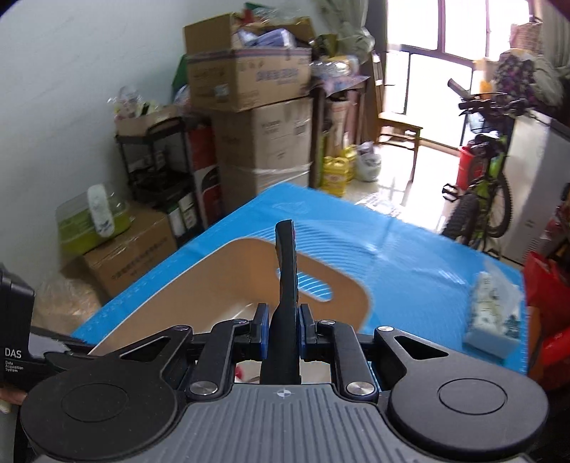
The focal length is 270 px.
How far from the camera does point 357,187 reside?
175.2 cm

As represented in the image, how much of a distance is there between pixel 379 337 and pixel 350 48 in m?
1.967

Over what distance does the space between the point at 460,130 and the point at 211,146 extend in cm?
284.1

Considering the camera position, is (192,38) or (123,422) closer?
(123,422)

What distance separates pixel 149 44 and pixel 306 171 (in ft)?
3.760

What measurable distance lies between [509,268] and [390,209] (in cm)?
113.7

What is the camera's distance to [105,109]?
37.20 inches

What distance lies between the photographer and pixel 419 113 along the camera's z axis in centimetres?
253.5

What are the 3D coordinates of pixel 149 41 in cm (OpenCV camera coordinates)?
(-71.2, -110.4, 94.1)

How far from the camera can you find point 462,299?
41.5 cm

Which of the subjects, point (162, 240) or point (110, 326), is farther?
point (162, 240)

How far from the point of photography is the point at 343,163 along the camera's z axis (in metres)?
1.558

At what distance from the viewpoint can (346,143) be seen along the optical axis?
1795 mm

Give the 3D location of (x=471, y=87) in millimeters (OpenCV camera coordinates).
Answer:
(2006, -1753, 1916)

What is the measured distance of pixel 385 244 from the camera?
21.36 inches

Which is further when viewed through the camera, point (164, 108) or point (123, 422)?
point (164, 108)

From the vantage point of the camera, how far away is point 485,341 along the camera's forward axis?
1.024 feet

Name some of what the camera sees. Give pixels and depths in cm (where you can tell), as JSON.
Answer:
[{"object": "wooden chair", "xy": [395, 132]}, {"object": "blue-and-white packet", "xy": [493, 313], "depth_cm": 31.7}, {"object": "bicycle", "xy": [481, 189], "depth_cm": 78.9}, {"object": "bin", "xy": [228, 281], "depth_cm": 38.3}]
